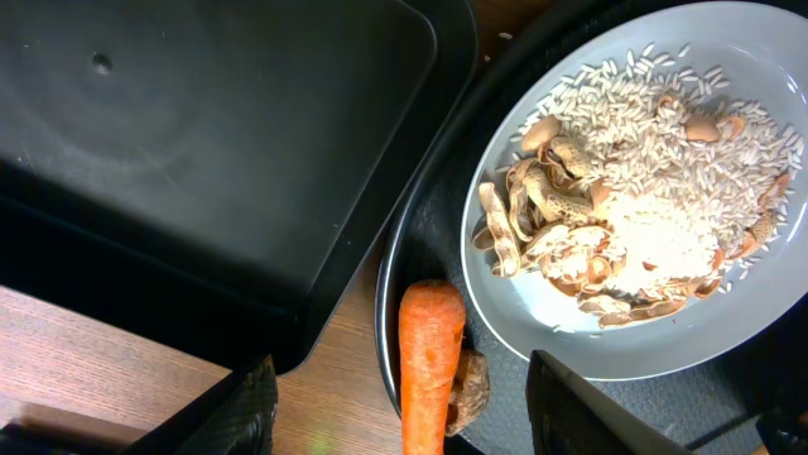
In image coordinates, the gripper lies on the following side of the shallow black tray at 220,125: right.
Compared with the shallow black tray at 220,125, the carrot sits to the right in the photo.
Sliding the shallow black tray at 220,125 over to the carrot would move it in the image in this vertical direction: down.
